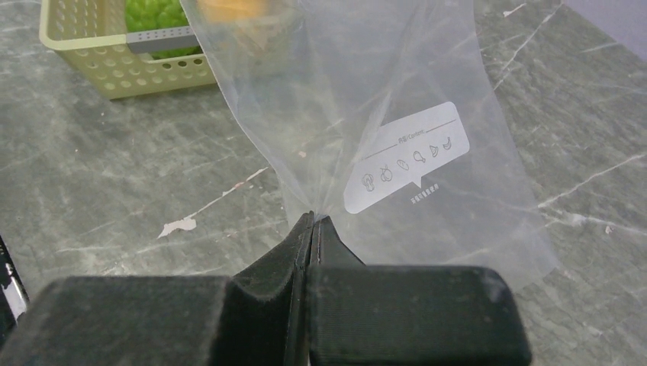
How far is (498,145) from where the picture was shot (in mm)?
358

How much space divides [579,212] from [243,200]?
33.7cm

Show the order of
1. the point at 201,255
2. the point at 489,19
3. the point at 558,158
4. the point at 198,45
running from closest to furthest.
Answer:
the point at 201,255
the point at 198,45
the point at 558,158
the point at 489,19

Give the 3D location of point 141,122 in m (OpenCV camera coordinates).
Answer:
(-0.192, -0.060, 0.335)

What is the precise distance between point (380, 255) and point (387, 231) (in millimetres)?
24

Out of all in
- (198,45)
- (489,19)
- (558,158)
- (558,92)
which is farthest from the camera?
(489,19)

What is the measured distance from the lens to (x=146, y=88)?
337mm

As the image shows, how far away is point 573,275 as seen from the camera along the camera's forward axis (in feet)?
1.004

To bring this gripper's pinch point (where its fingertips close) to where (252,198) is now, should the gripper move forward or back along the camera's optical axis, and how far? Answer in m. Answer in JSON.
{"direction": "forward", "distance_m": 0.162}

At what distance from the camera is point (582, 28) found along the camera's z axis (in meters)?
0.451

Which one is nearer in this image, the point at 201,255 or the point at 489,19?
the point at 201,255

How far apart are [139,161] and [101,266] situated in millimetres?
101

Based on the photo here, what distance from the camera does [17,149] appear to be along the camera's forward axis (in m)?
0.313

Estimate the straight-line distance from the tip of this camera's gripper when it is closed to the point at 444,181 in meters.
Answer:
0.222

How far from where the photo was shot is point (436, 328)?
30 mm

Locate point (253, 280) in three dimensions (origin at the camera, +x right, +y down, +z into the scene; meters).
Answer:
(-0.017, 0.022, 0.075)

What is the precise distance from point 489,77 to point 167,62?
0.359 metres

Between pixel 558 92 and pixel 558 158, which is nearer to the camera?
pixel 558 158

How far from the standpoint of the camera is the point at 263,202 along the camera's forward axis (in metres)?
0.311

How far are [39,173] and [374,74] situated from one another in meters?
0.351

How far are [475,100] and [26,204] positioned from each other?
18.20 inches

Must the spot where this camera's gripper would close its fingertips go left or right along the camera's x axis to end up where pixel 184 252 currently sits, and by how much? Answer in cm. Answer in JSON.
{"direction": "left", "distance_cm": 12.0}

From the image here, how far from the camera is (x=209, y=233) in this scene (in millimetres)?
294

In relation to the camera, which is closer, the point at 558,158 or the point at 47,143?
the point at 47,143

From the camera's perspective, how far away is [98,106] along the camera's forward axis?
0.339 meters

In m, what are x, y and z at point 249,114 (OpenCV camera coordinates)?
(-0.084, -0.070, 0.345)

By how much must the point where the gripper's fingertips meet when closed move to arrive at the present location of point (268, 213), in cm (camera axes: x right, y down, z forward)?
(-5.0, 1.1, 15.8)
